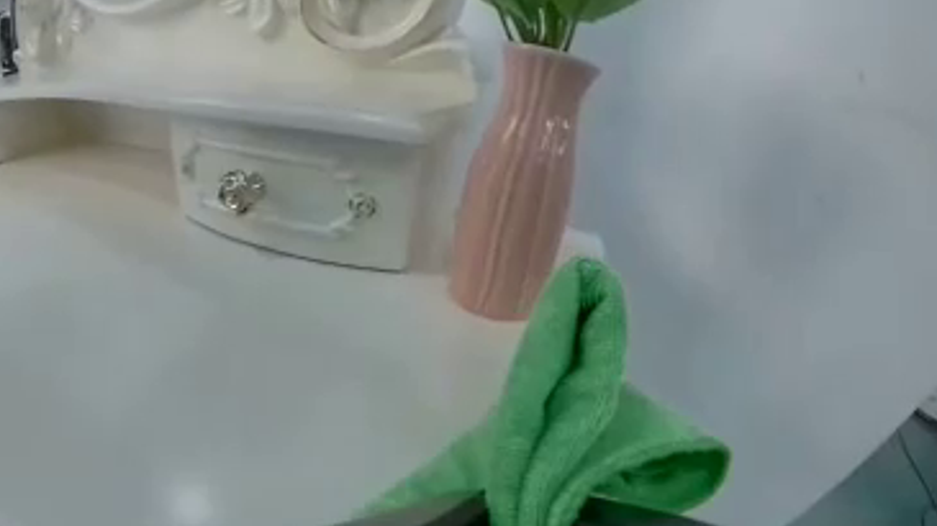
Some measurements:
Operator: Could you tell me the width of the vase? Answer in centimeters. Leave out the unit.
Robot: 4.8
Operator: How far apart, point to point, are the cloth near x=568, y=424 and the vase near x=514, y=183? Answer in centimeters. Leave out the unit.
Robot: 11.1
